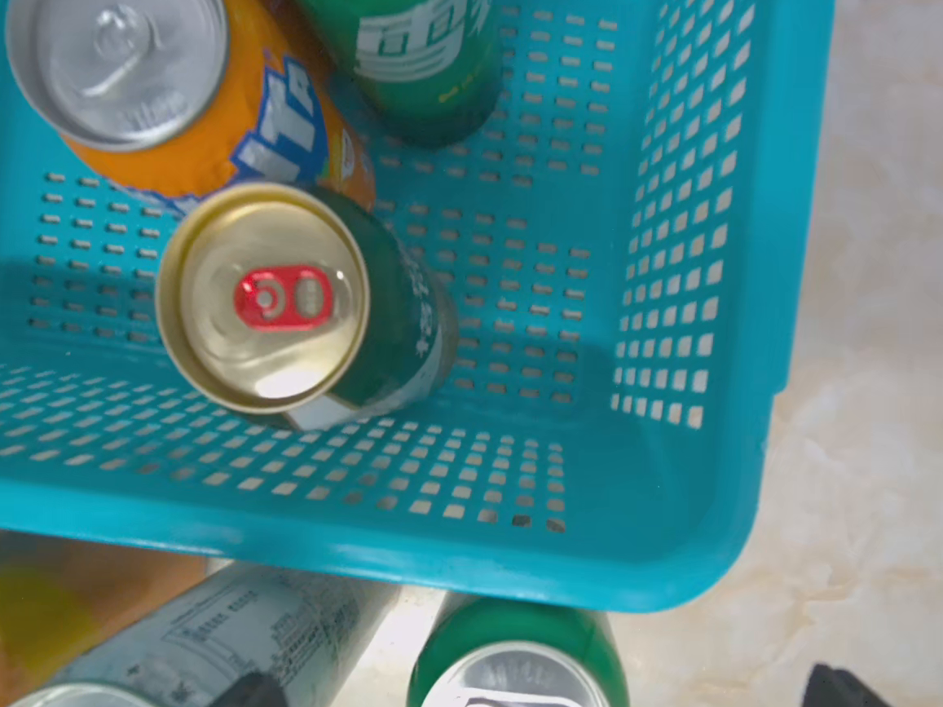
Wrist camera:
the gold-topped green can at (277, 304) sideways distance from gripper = 6.9 centimeters left.
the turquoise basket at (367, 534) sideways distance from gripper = 5.1 centimeters left.
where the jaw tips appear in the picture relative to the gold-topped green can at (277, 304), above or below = Below.
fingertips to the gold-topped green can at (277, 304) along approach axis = 6.5 centimeters.
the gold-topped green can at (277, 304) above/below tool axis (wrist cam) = 3.9 centimeters up.
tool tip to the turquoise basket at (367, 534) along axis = 5.3 centimeters.
